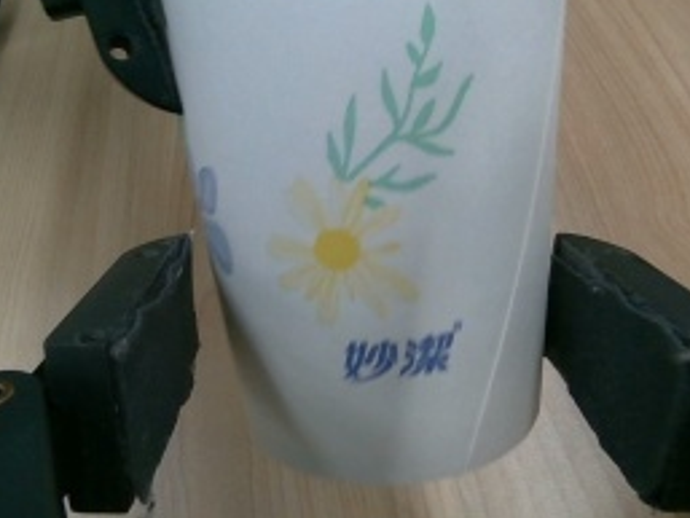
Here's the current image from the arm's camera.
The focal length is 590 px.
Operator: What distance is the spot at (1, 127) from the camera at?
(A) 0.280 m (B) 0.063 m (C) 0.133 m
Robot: A
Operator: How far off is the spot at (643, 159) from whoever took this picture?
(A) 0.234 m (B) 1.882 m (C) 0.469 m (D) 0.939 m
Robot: A
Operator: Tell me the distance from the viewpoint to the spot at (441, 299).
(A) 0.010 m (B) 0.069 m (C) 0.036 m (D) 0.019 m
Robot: B
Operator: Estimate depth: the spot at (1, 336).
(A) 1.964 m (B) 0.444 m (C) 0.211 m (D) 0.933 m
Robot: C
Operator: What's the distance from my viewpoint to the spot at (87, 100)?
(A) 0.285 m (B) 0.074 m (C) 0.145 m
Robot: A
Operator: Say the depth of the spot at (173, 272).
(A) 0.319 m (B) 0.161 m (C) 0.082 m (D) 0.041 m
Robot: C
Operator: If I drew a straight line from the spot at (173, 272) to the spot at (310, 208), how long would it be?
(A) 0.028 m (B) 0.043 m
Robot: A
